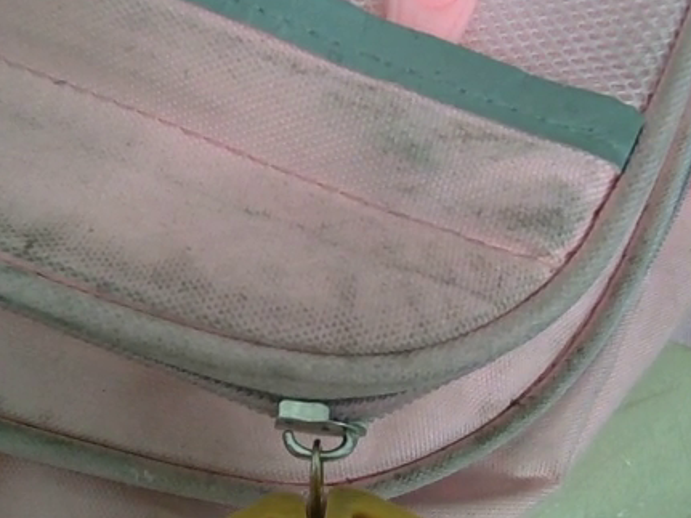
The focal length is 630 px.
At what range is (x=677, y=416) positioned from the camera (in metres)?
0.224

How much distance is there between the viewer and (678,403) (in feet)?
0.740

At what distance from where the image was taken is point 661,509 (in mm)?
215

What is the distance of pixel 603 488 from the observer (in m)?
0.210

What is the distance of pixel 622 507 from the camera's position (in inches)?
8.30

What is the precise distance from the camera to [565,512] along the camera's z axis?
20.5 centimetres

